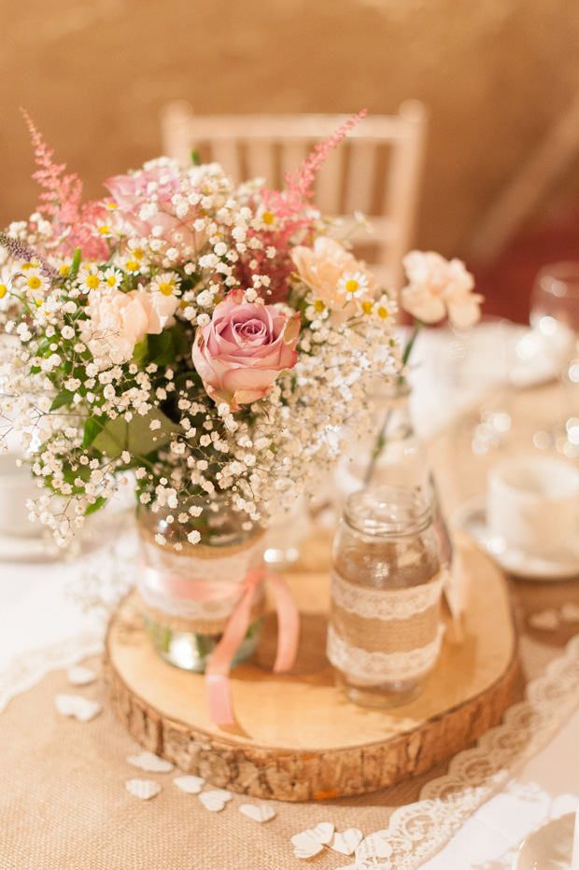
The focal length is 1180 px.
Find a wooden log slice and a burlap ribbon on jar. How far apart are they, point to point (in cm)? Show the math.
Wooden log slice: at (310, 704), depth ≈ 81.2 cm
Burlap ribbon on jar: at (216, 604), depth ≈ 80.9 cm
Gap across the image ≈ 9.5 cm
Depth gap = 81.2 - 80.9 = 0.3 cm
Distance = √(gap across the image² + depth gap²) = √(9.5² + 0.3²) = 9.5 cm
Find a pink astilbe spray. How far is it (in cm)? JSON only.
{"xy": [290, 217], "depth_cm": 78.7}
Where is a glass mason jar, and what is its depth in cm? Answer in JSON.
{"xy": [385, 596], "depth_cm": 77.0}
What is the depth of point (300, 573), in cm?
94.1
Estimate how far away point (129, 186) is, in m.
0.751
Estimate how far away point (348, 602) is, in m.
0.781
